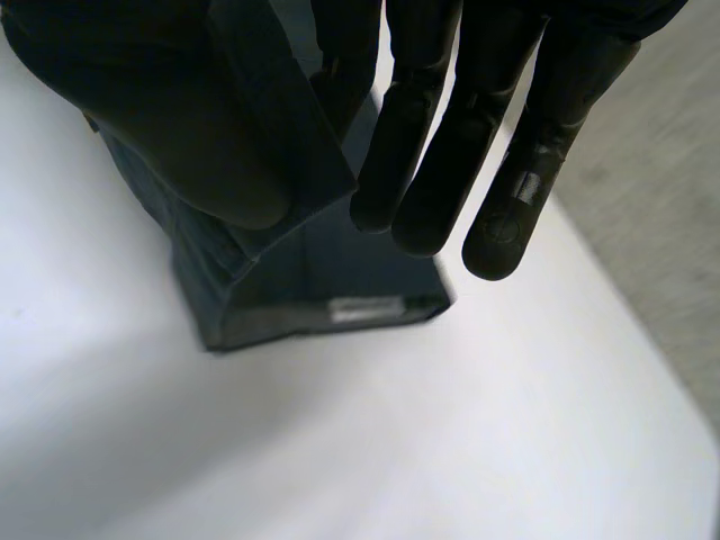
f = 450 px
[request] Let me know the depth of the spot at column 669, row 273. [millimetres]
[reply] about 642 mm
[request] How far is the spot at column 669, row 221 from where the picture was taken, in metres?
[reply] about 0.626 m
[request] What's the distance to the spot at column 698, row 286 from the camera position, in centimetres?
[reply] about 62.3 cm
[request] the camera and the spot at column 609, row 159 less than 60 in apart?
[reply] yes
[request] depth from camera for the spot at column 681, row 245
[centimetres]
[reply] about 62.5 cm
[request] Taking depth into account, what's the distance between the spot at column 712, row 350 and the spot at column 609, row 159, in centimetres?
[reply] about 31.2 cm
